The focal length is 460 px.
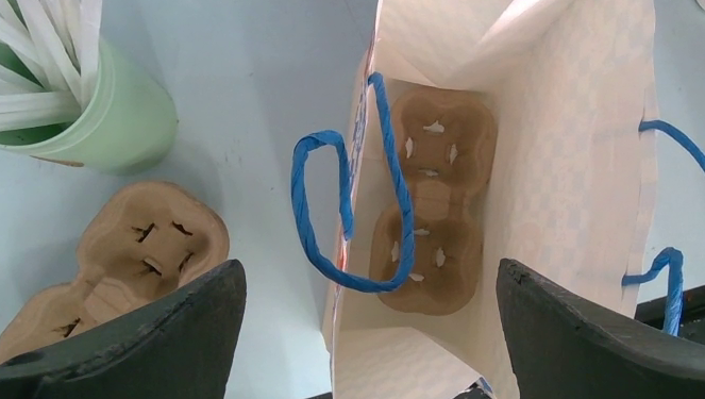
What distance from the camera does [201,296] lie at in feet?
0.367

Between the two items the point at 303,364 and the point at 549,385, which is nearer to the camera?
the point at 549,385

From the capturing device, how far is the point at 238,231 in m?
0.467

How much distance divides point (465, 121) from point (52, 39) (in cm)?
34.6

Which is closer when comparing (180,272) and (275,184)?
(180,272)

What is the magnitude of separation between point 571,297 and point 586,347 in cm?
2.0

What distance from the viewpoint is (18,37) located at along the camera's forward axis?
321 millimetres

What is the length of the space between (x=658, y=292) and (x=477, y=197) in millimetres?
247

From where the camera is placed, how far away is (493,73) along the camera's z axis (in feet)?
1.320

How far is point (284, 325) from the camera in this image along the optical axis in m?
0.464

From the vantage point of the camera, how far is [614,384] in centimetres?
7.3

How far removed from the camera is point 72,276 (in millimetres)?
454

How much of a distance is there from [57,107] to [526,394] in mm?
381

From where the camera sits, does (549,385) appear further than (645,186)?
No

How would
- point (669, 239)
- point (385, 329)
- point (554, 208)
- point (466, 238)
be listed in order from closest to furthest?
point (554, 208) < point (385, 329) < point (466, 238) < point (669, 239)

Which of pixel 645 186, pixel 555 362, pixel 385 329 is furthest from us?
pixel 385 329

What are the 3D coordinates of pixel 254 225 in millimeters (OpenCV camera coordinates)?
(-98, 26, 468)

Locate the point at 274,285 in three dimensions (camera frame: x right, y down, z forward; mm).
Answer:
(-78, 88, 466)

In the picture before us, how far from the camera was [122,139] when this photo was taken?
374 mm

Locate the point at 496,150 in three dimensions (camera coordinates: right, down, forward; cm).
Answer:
(14.2, -4.8, 44.5)

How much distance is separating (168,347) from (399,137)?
0.385m

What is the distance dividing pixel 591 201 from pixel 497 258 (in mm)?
147

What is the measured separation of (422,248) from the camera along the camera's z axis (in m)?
0.470
